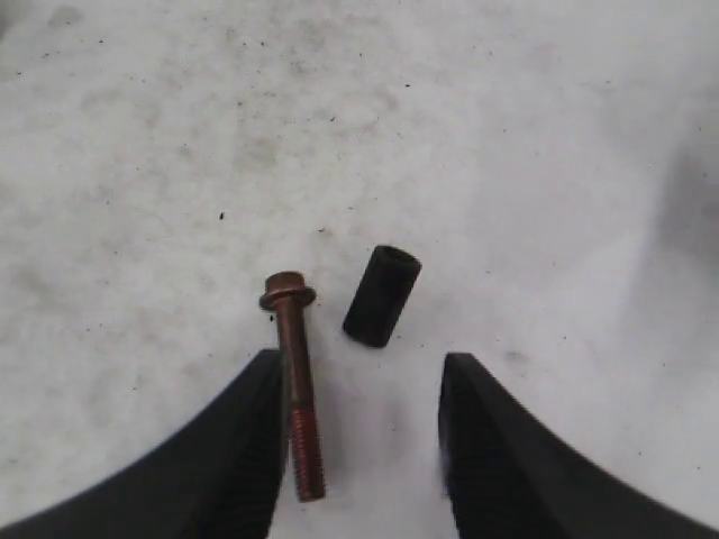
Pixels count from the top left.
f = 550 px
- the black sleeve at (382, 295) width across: 0.7 inches.
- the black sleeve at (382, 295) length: 1.5 inches.
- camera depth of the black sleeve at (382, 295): 7.7 inches.
